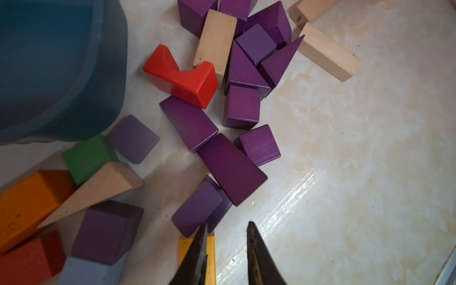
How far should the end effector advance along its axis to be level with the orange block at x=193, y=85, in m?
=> Approx. 0.068 m.
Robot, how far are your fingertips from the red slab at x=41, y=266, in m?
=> My estimate: 0.139 m.
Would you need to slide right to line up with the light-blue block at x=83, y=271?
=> no
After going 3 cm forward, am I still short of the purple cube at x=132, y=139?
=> yes
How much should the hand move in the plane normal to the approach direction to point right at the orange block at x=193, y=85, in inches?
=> It's 1.0 in left and 2.6 in up.
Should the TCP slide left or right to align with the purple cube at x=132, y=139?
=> Easy: left.
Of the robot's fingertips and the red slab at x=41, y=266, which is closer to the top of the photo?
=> The robot's fingertips are closer to the top edge than the red slab at x=41, y=266.
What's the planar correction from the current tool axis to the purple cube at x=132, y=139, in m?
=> The gripper should go 0.080 m left and 0.026 m up.
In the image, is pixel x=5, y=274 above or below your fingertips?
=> Pixel x=5, y=274 appears below the fingertips in the image.
